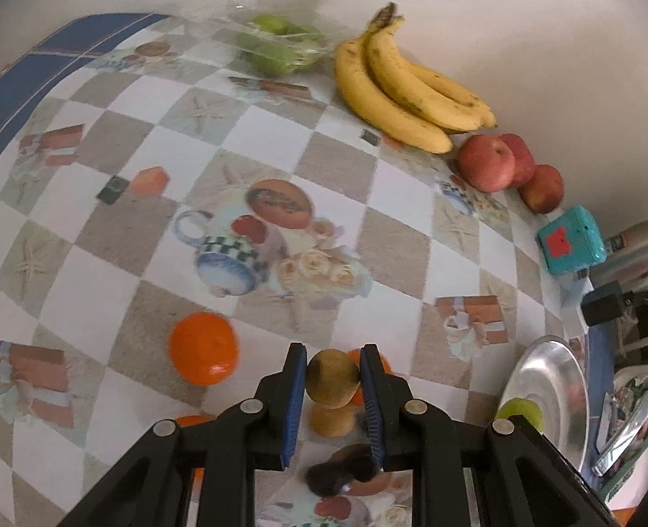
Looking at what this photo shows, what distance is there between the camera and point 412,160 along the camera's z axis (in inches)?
11.21

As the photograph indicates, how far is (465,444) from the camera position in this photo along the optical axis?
0.060 metres

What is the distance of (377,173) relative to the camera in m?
0.254

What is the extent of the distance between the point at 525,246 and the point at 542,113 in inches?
8.55

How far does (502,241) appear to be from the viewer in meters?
0.291

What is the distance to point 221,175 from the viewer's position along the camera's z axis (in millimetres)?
205

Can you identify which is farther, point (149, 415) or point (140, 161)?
point (140, 161)

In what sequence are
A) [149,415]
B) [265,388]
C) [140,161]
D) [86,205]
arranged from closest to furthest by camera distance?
1. [265,388]
2. [149,415]
3. [86,205]
4. [140,161]

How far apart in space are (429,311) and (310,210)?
0.403 feet

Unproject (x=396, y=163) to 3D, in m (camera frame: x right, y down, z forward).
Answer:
(0.072, -0.100, 0.271)

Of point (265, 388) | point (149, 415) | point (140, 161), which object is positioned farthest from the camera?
point (140, 161)

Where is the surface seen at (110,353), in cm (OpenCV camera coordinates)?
(-13.1, 5.3, 13.5)

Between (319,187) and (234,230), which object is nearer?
(234,230)

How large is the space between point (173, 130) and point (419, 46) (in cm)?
32.5

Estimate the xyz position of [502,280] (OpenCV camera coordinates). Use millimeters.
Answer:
(189, 16, 266)

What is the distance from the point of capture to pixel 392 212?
242 mm

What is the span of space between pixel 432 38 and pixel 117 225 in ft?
1.352

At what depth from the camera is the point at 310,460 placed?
151mm

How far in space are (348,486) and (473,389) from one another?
5.44 inches

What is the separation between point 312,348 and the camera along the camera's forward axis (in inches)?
7.13

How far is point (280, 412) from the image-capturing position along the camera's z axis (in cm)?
7.3

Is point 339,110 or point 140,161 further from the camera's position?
point 339,110

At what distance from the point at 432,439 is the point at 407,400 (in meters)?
0.020
